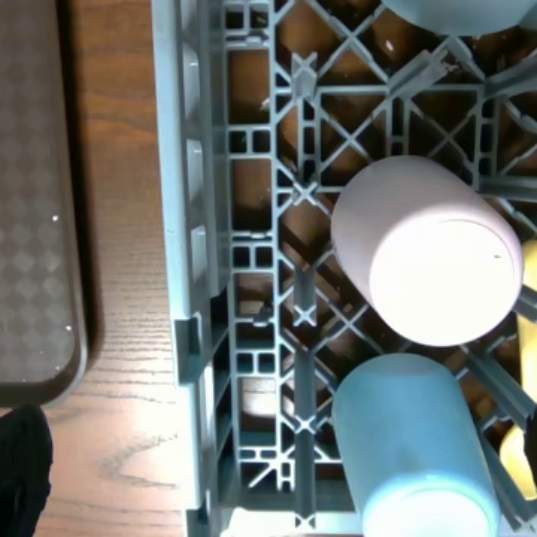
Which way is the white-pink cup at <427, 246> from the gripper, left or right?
right
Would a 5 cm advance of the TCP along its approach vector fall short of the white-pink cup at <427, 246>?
Yes
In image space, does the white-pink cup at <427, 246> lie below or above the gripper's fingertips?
Above
